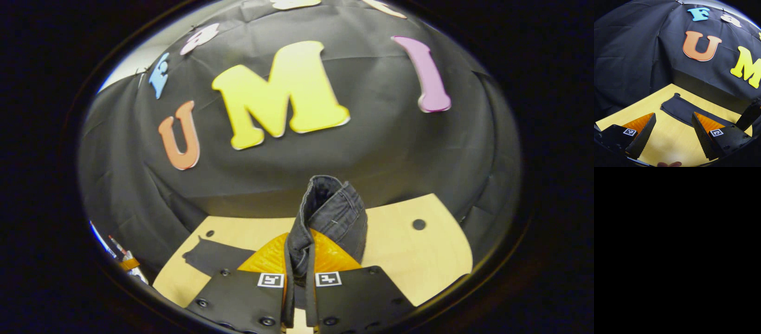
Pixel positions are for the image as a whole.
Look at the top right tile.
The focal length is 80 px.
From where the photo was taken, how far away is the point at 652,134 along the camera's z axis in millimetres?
251

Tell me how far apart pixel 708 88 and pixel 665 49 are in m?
0.547

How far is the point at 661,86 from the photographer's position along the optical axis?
822 millimetres

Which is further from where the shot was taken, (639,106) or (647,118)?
(639,106)

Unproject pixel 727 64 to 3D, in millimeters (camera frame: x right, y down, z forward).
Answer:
(377, -161, 450)

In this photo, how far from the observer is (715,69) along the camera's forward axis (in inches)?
19.84

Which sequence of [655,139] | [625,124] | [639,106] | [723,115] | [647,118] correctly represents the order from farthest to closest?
[723,115] > [639,106] > [655,139] > [647,118] > [625,124]

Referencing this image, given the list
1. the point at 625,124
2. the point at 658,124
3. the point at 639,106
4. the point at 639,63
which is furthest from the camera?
the point at 639,63

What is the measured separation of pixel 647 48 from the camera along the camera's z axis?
1.902 feet

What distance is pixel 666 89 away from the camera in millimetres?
673

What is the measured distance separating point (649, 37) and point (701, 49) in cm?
48.2

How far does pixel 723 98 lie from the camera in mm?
547

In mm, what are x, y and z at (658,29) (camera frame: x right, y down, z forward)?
(-180, -603, 527)

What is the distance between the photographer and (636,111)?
0.351m

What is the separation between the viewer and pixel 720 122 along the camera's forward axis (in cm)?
39.5

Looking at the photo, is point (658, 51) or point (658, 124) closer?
point (658, 124)

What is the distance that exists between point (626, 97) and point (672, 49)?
74.8cm

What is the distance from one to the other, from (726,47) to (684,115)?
2.080ft

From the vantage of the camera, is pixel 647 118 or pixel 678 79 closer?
pixel 647 118

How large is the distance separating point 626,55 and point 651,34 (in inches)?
12.61

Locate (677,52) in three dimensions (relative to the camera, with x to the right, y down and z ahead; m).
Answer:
(0.004, -0.305, 0.584)

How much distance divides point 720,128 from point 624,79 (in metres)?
0.787

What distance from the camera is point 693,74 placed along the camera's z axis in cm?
58.9
